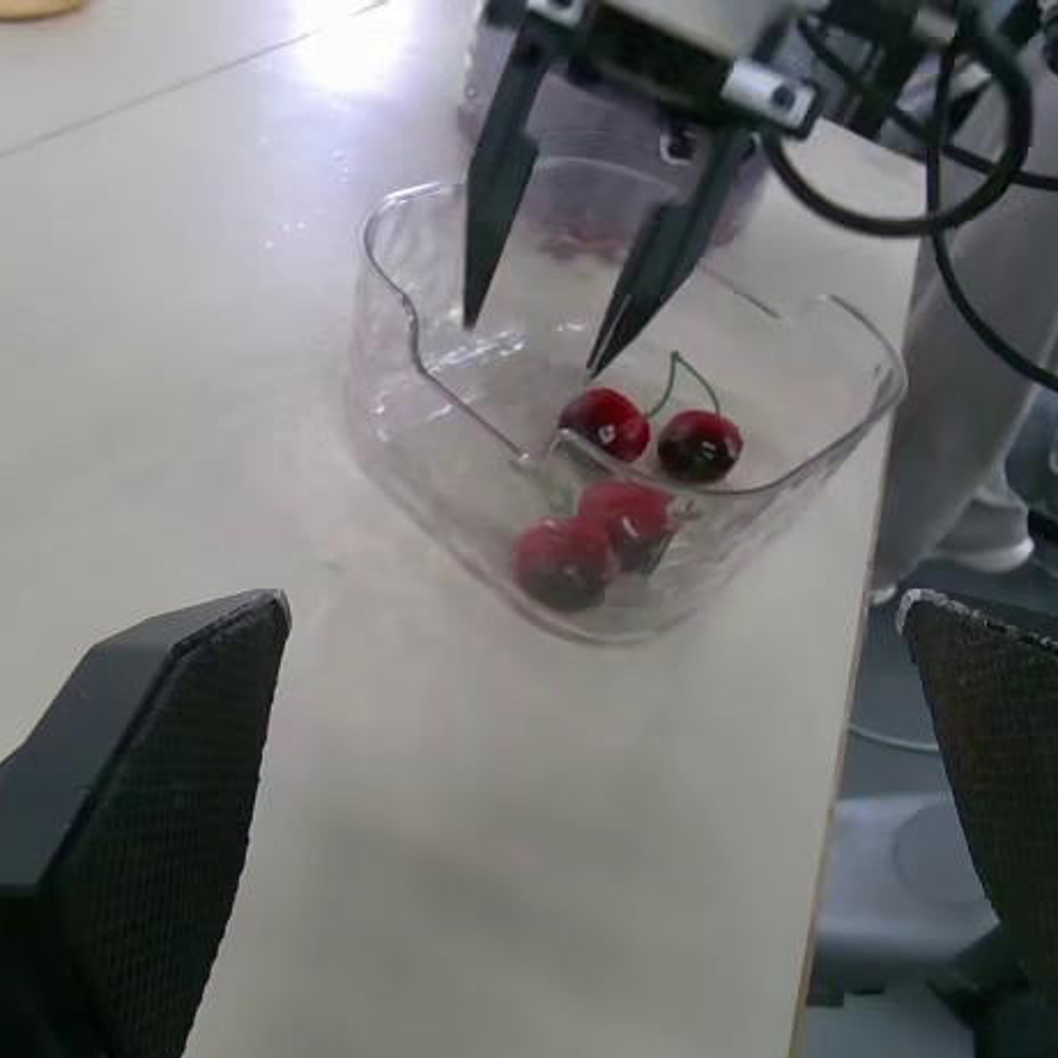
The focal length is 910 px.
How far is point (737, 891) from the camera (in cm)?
23.4
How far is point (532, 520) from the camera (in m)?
0.28
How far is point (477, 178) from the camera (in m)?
0.27
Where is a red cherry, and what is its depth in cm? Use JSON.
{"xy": [601, 415], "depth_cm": 32.8}
